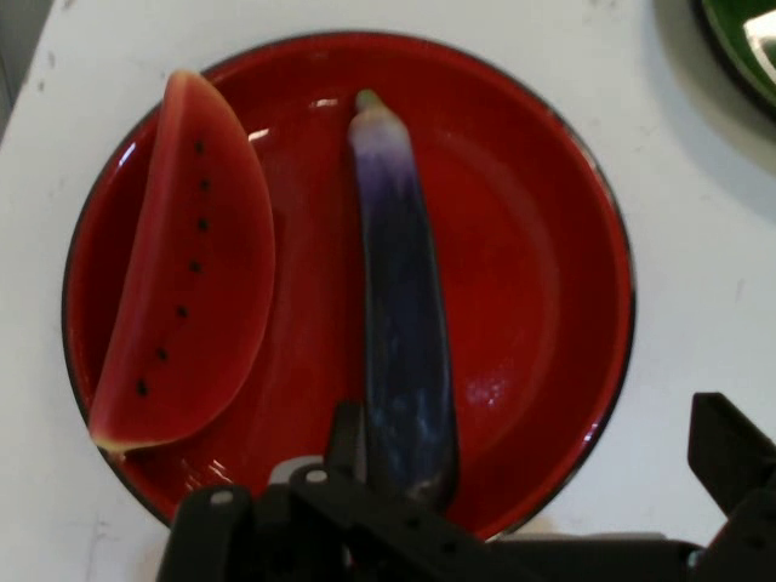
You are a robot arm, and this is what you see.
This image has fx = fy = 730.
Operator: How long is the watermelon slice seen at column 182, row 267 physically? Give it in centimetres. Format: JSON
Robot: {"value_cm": 14.0}
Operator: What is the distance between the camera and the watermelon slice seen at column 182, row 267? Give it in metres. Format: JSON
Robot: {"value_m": 0.286}
